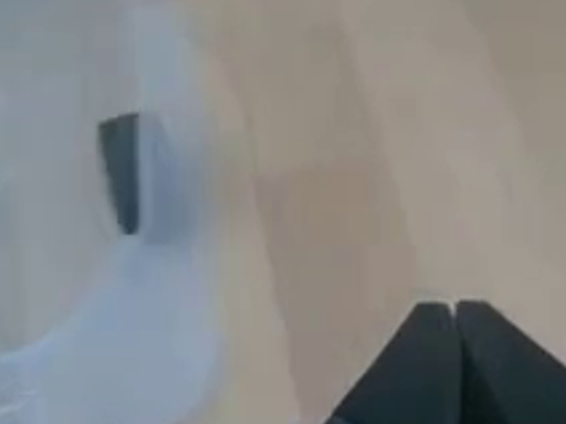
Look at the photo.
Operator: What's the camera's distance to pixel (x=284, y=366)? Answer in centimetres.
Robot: 27.5
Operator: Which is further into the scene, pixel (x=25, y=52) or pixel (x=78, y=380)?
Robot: pixel (x=25, y=52)
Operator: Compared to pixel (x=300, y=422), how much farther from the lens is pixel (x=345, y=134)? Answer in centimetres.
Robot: 5.3
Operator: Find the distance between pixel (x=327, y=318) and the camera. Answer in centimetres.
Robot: 27.8
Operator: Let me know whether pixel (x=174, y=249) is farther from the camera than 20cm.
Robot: Yes
